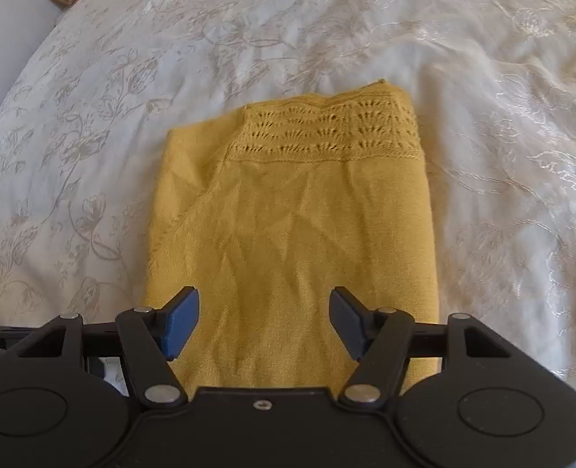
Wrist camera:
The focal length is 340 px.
Input: Quick check: how far is pixel (x=179, y=218) from the white bedspread located at (x=306, y=18)?
Output: approx. 27.5 centimetres
Input: Distance between pixel (x=185, y=324) and pixel (x=349, y=37) please
Output: approx. 31.5 centimetres
Input: Pixel (x=185, y=324) vs pixel (x=29, y=270): is the first one nearer the camera?
Output: yes
